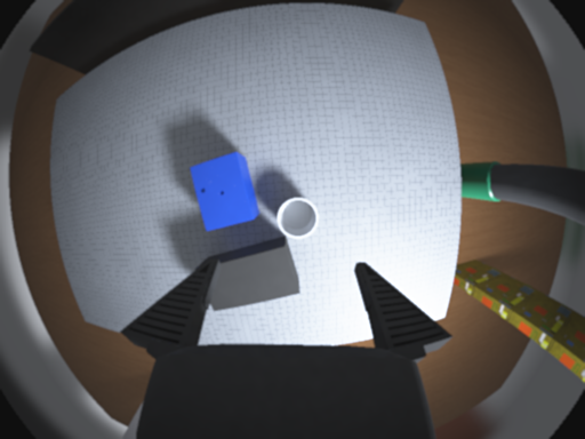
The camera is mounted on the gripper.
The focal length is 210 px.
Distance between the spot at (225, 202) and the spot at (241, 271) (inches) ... 3.8 inches
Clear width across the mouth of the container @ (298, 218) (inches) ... 2.0 inches
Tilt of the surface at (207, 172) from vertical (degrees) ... 90°
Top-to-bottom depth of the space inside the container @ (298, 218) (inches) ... 1.3 inches
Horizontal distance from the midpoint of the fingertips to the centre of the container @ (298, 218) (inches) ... 0.6 inches
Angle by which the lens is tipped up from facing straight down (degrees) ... 9°
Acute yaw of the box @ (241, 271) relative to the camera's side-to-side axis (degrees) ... 16°
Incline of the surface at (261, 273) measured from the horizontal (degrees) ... 0°
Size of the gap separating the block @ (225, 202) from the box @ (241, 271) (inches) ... 1.8 inches
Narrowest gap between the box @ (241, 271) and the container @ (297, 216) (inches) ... 0.3 inches
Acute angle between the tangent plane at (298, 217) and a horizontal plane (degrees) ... 0°
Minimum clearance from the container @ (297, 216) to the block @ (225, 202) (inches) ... 1.2 inches
